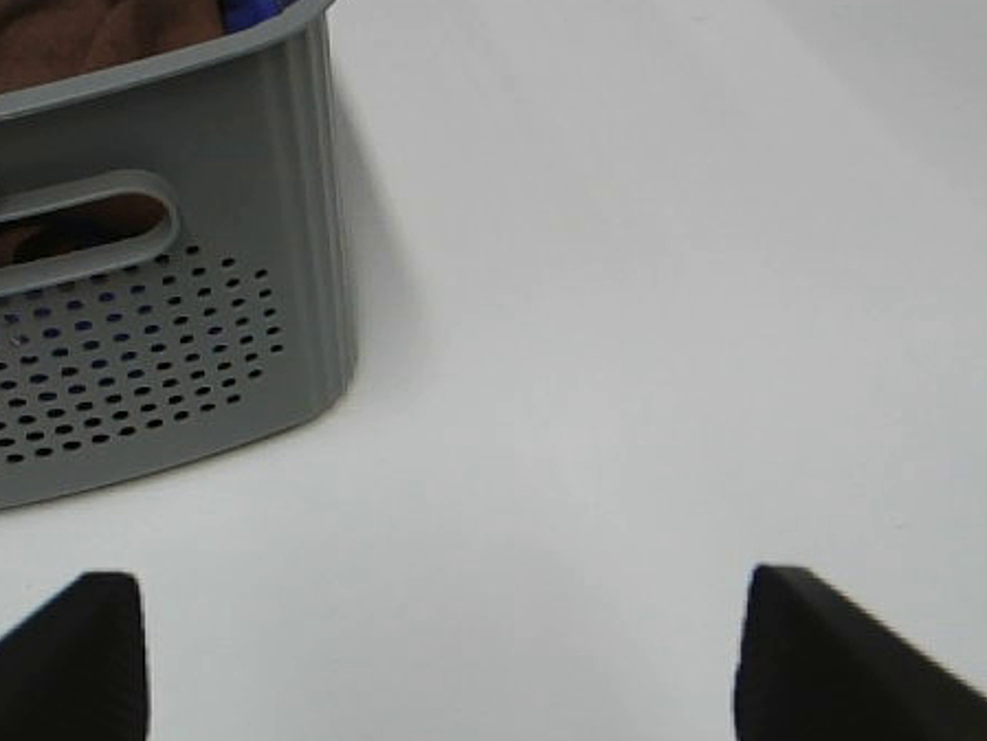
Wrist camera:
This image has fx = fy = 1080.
the towel at column 27, row 5 depth estimate ... 0.483 m
lateral move to align with the towel at column 27, row 5 ... 0.176 m left
Gripper-view vertical move to the towel at column 27, row 5 ... up
